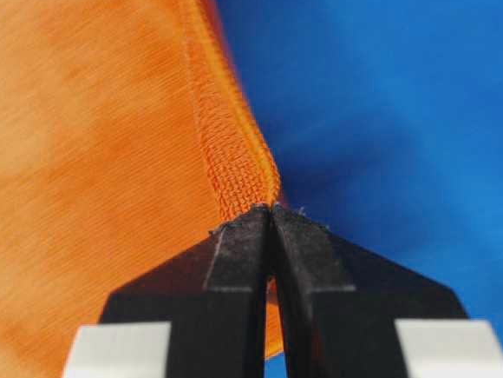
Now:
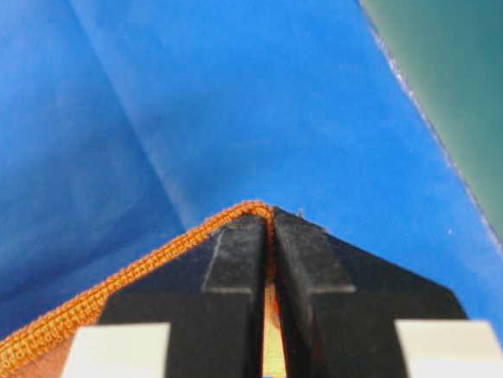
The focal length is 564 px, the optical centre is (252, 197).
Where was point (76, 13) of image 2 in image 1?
out of view
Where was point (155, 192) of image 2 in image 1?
[404, 58]
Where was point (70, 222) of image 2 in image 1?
[302, 95]
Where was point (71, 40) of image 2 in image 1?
out of view
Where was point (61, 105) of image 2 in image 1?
out of view
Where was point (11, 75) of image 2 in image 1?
out of view
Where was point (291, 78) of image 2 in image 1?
out of view
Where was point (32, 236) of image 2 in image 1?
[258, 111]
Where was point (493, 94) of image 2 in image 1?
out of view
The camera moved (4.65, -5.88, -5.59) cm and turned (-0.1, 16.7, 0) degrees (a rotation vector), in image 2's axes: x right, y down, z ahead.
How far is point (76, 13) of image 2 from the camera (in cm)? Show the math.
Match in image 1: out of view, so can't triangulate
Depth ≈ 33.3 cm
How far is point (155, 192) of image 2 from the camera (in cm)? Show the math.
Match in image 1: (404, 58)
Lens distortion: small
Without the rotation = (404, 58) rotated by (0.1, -16.7, 0) degrees = (236, 62)
Disparity in y = 62 − 192 = -130 px
Pixels from centre = 62 − 197 = -135 px
Depth = (focal length × move down − pixels from centre × move ahead) / disparity = (564 × (-5.88) − (-135) × (-5.59)) / (-130) = (-3316.32 − 754.65) / (-130) = -4070.97 / (-130) = 31.3 cm
